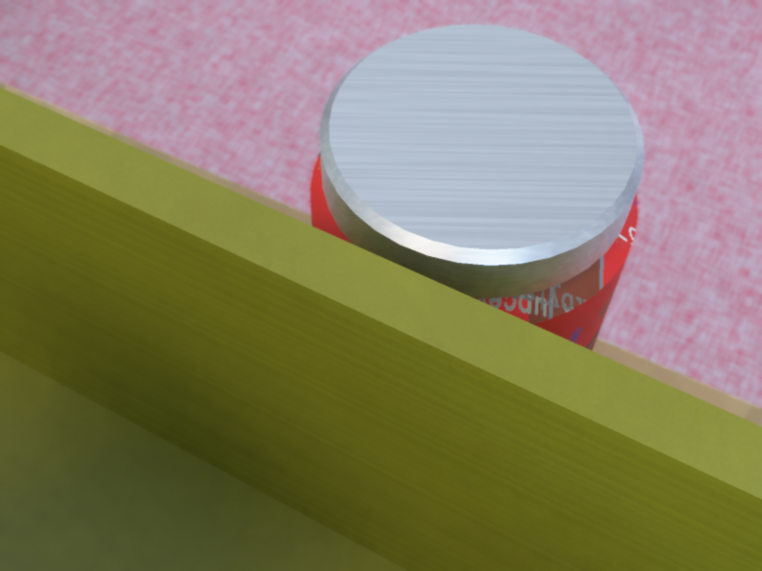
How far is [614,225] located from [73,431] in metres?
0.172

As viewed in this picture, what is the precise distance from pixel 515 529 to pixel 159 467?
116 mm

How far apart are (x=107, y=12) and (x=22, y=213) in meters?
1.568

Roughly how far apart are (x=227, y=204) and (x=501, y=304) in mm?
57

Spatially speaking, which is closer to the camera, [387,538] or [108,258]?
[108,258]

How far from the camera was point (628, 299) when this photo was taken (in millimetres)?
1330

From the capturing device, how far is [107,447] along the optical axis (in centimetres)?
27.6

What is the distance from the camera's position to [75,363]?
0.870 feet

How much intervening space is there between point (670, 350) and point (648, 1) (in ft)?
2.342

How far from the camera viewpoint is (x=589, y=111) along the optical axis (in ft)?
0.645

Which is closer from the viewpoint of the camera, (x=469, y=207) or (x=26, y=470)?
(x=469, y=207)

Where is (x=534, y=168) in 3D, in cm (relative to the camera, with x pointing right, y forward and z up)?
(3.0, 18.8, 2.3)

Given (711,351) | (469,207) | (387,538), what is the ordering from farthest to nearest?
(711,351) > (387,538) > (469,207)

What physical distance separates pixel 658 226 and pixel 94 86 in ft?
2.985

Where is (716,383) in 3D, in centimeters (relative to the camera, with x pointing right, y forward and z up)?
(43.8, 125.6, -12.9)

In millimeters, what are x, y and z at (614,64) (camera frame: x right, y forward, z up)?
(387, 1595, 367)

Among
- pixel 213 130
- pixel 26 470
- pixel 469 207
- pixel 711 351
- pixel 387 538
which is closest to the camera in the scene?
pixel 469 207

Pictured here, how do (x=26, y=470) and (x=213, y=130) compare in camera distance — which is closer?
(x=26, y=470)

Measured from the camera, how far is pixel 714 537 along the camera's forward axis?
162mm

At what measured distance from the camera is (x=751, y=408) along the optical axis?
28.9 cm

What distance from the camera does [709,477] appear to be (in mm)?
149

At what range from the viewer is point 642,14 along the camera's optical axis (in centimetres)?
166.6

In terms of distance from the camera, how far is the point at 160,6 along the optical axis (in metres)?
1.665
